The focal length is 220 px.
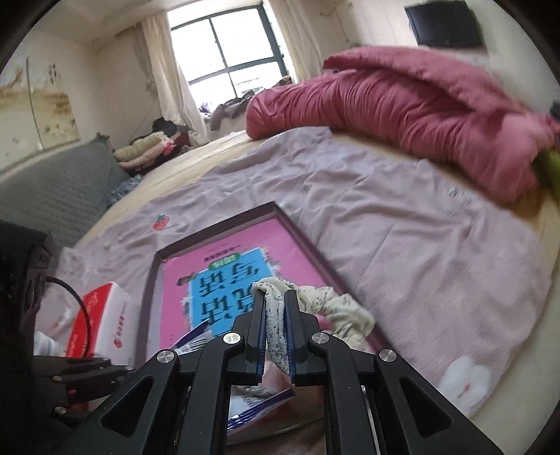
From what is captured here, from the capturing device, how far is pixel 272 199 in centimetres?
41.0

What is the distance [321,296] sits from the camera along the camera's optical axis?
0.155 meters

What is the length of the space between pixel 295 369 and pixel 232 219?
30.5 cm

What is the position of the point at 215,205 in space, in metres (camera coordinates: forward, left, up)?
(0.470, 0.137, 0.075)

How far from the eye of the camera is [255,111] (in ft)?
3.135

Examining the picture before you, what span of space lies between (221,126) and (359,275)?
296.3 cm

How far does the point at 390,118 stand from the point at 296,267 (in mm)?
470

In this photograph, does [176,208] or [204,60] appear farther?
[204,60]

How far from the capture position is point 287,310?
101mm

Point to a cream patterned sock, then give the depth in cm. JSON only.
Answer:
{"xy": [333, 308], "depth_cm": 14.6}

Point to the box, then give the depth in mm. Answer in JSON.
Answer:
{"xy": [306, 244], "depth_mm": 265}

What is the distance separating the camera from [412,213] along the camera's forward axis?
0.825 ft

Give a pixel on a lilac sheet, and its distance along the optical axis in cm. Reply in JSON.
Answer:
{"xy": [403, 228], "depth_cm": 24.3}

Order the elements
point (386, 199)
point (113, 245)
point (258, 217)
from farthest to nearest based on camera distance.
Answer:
1. point (113, 245)
2. point (258, 217)
3. point (386, 199)

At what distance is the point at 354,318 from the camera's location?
5.34 inches

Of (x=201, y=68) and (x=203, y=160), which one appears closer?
(x=203, y=160)

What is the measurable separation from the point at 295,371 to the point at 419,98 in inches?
21.83

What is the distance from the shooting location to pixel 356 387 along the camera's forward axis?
51mm

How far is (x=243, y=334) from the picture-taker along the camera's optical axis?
0.082 metres

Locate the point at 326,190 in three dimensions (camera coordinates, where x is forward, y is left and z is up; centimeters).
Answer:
(36.8, -8.9, 8.6)
